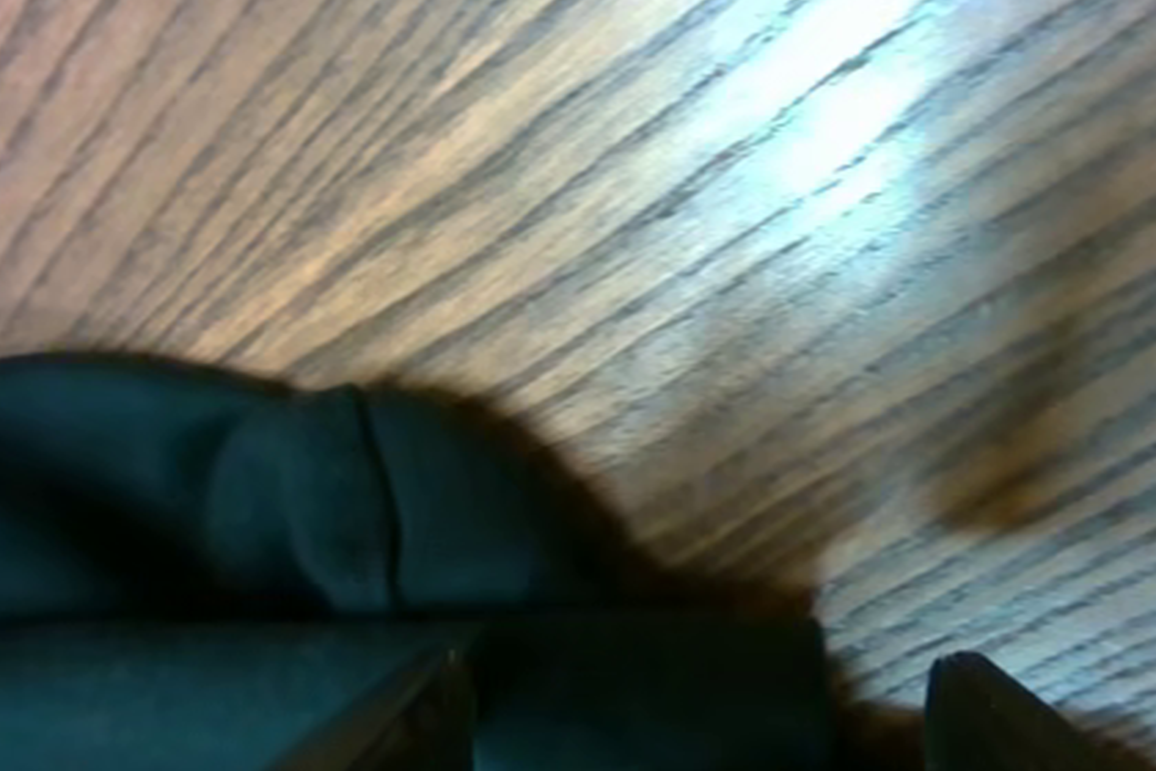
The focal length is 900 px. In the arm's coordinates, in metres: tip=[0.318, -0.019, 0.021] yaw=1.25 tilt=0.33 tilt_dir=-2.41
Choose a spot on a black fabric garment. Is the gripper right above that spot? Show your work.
Black fabric garment: at (150, 549)
Where the gripper would land: (762, 562)
Offset right in the picture ≈ -0.101 m
Offset up in the picture ≈ -0.009 m
Picture right, in the arm's axes = (cos(yaw), sin(yaw)) = (cos(1.25), sin(1.25)) = (0.315, 0.949)
Picture up, in the arm's axes = (-sin(yaw), cos(yaw)) = (-0.949, 0.315)
Move = offset right · picture right + offset up · picture up = -0.101 · (0.315, 0.949) + (-0.009) · (-0.949, 0.315) = (-0.023, -0.099) m
Goal = tip + move = (0.318, -0.019) + (-0.023, -0.099) = (0.295, -0.118) m
Distance to move = √((-0.023)² + (-0.099)²) = 0.102 m
Lined up (within 0.02 m)? 0.102 ≥ 0.02, so no
